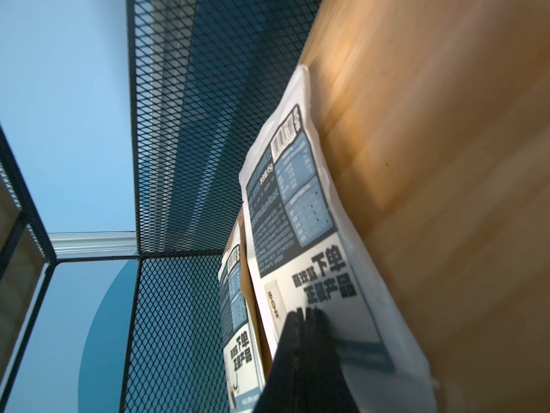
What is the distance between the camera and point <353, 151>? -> 0.088 m.
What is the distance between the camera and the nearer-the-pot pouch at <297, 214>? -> 0.101 m.
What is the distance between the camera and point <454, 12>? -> 0.055 m.
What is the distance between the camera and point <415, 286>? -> 0.065 m.
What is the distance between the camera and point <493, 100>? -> 0.048 m.
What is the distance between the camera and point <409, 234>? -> 0.067 m.
